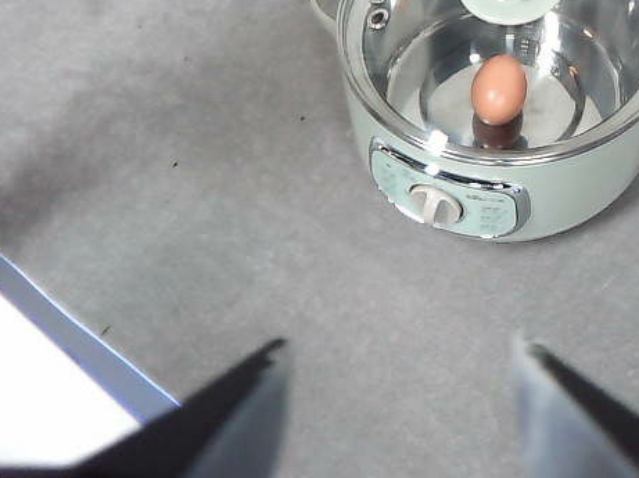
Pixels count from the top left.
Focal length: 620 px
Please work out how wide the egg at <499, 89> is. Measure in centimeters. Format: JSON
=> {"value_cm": 4.1}
